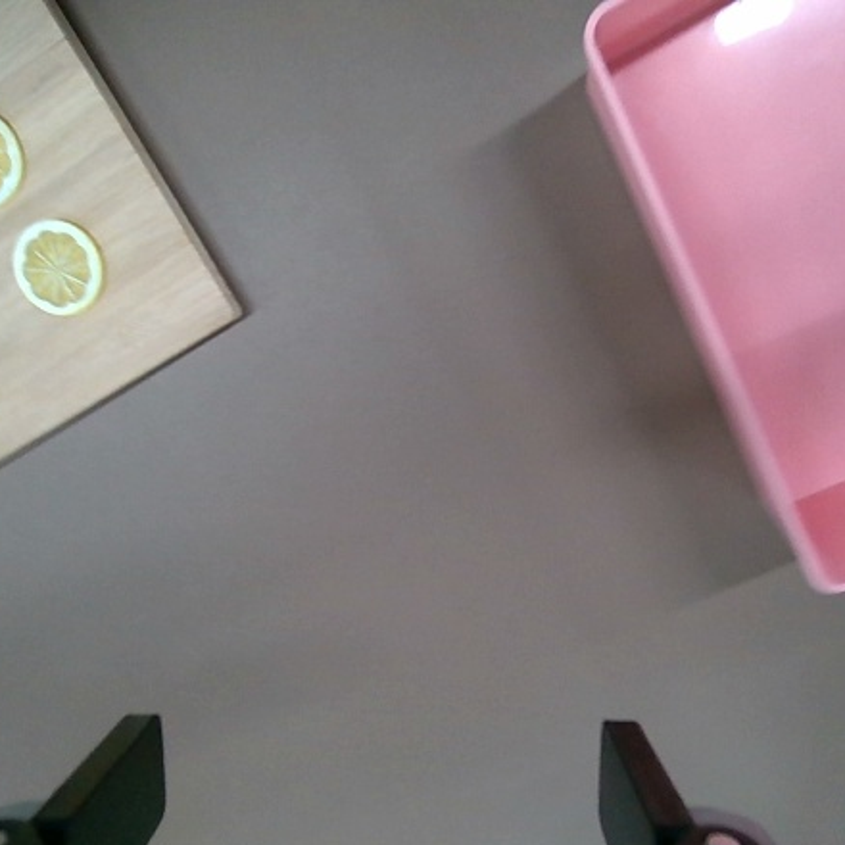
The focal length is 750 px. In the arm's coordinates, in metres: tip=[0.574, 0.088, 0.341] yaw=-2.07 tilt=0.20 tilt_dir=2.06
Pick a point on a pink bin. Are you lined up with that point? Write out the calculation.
Pink bin: pixel (836, 158)
Spot straight below the gripper: (471, 410)
Gap right in the picture ≈ 0.215 m
Gap up in the picture ≈ 0.154 m
Picture right, in the arm's axes = (cos(yaw), sin(yaw)) = (cos(-2.07), sin(-2.07)) = (-0.479, -0.878)
Picture up, in the arm's axes = (-sin(yaw), cos(yaw)) = (0.878, -0.479)
Move = gap right × picture right + gap up × picture up = 0.215 × (-0.479, -0.878) + 0.154 × (0.878, -0.479) = (0.032, -0.263) m
Target = tip + move = (0.574, 0.088) + (0.032, -0.263) = (0.606, -0.175) m
Distance to move = √(0.032² + (-0.263)²) = 0.265 m
Lined up (within 0.02 m)? 0.265 ≥ 0.02, so no
